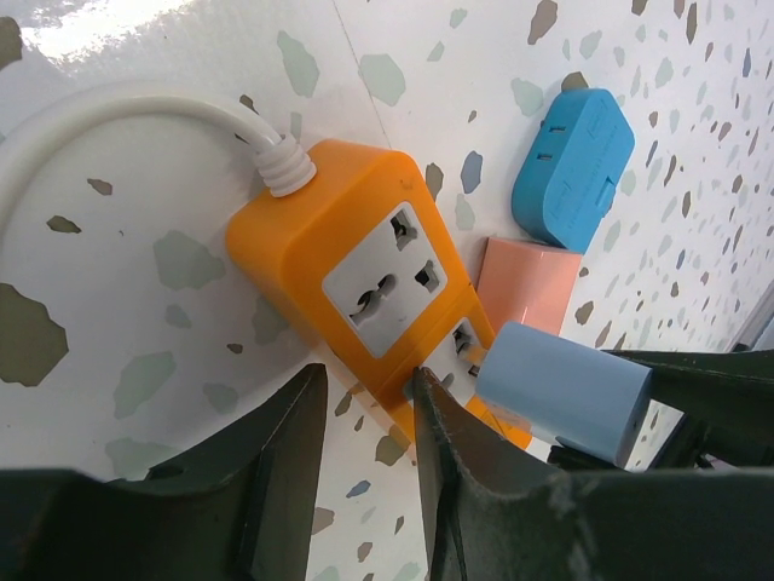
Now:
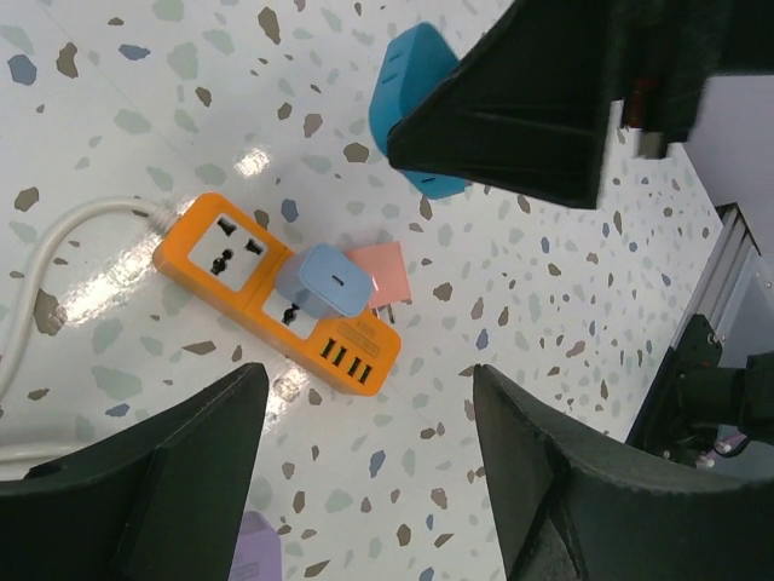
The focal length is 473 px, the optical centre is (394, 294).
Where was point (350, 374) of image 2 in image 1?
hidden
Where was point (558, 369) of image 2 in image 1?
hidden
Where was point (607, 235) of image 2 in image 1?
[724, 252]
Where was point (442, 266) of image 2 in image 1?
[595, 279]
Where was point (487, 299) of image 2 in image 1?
[615, 323]
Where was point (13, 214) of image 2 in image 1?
out of view
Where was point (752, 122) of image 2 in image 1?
out of view
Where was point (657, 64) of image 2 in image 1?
moved
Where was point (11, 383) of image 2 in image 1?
out of view
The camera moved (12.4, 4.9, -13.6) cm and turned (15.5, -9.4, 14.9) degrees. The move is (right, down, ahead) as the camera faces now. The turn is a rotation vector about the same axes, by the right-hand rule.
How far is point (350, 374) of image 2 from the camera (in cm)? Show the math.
Same point in image 1: hidden, so can't triangulate
Depth ≈ 30.1 cm
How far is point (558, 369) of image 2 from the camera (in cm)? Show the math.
Same point in image 1: hidden, so can't triangulate
Depth ≈ 44.9 cm
